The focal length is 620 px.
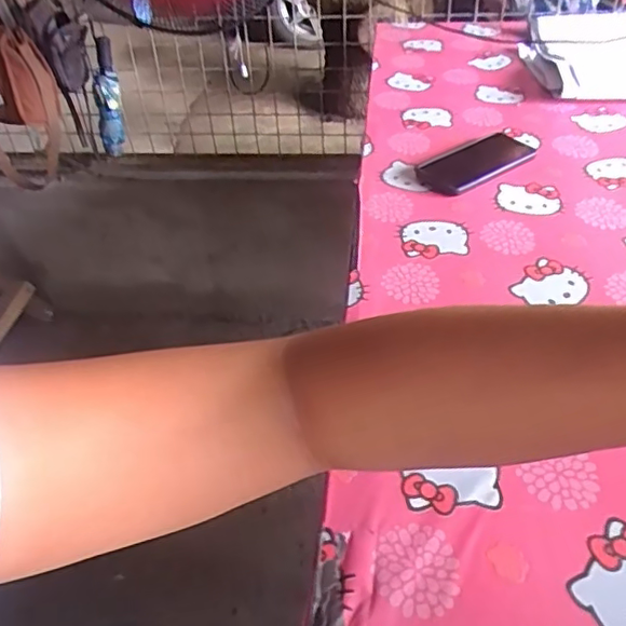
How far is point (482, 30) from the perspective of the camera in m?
1.257

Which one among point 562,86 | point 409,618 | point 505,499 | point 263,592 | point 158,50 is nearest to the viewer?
point 409,618

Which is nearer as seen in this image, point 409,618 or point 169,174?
point 409,618

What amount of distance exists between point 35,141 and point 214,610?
48.67 inches

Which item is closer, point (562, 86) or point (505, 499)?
point (505, 499)

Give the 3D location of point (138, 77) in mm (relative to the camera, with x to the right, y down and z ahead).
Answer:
(-431, -583, 1537)

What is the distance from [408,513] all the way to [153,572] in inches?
37.30

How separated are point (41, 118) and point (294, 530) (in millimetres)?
1066

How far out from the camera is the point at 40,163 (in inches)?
62.74

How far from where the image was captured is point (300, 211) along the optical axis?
64.80 inches

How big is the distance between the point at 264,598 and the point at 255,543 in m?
0.104

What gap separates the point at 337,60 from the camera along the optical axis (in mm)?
1428

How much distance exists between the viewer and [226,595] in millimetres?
1234

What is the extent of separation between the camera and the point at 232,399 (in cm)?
26.7

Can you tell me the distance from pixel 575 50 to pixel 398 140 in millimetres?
423

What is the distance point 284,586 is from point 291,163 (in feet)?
3.245

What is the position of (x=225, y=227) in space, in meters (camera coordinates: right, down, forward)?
(-0.241, -0.235, 1.704)

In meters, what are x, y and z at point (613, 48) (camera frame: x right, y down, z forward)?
(0.518, -0.457, 1.070)

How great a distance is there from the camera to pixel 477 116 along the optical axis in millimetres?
956

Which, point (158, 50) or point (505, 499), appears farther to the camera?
point (158, 50)

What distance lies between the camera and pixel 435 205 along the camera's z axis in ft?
2.569

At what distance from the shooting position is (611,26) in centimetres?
112.4

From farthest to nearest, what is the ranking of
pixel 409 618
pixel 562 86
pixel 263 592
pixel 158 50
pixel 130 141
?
1. pixel 130 141
2. pixel 158 50
3. pixel 263 592
4. pixel 562 86
5. pixel 409 618
